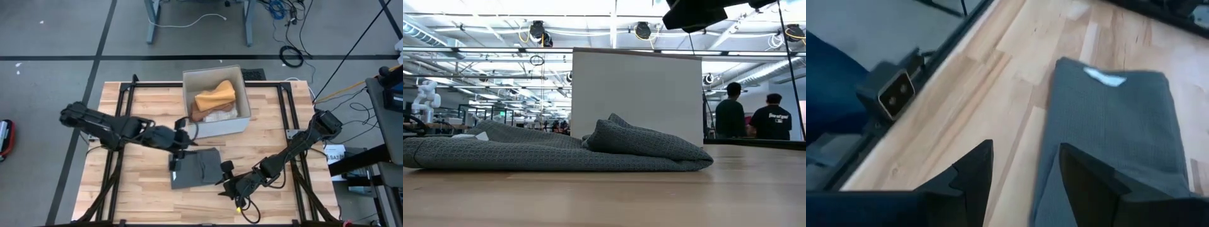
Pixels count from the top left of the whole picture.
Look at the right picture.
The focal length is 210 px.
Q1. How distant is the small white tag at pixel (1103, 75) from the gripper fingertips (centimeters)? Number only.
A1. 23.6

